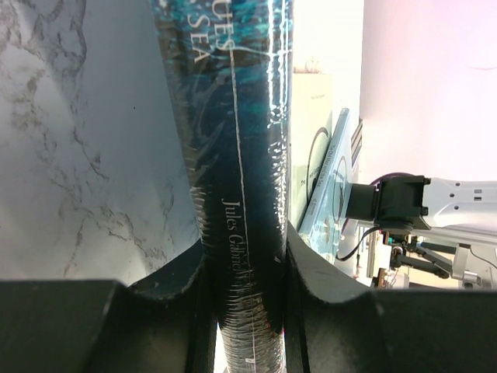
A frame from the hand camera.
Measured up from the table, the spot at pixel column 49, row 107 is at 0 mm.
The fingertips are 44 mm off the table.
